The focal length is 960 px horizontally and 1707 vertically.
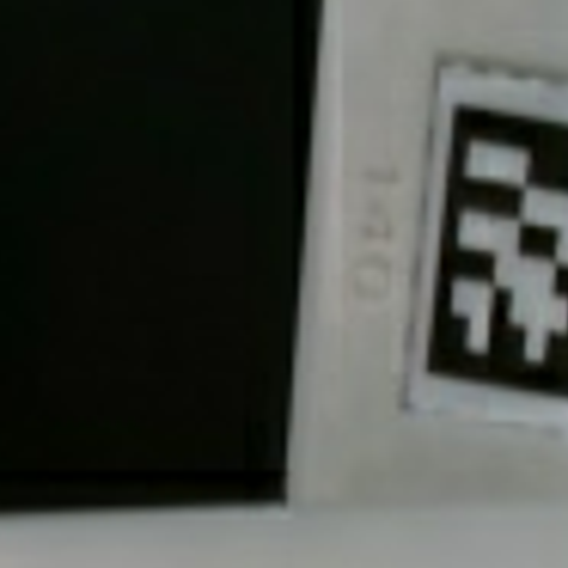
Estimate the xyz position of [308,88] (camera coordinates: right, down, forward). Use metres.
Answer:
(0.003, -0.015, 0.133)

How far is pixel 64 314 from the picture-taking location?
13.1cm

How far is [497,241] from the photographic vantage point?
0.415ft

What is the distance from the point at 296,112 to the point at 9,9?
3.9 cm

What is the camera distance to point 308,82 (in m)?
0.133

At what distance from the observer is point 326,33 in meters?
0.127

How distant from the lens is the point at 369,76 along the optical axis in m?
0.123

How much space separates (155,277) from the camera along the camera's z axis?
0.436ft

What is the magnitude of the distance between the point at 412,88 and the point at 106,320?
44 mm

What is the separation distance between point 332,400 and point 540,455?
2.7 centimetres

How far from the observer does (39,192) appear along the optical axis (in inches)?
5.08

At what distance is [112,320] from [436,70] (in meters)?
0.046

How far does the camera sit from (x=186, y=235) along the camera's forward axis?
0.436ft

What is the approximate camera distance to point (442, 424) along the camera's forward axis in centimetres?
12.8

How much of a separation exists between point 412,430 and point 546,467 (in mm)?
18

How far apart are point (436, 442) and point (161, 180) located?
0.136 feet

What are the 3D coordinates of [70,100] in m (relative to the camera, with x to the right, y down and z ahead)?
(-0.029, -0.014, 0.129)

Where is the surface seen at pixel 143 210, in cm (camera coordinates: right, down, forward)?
(-1.9, -0.6, 13.2)
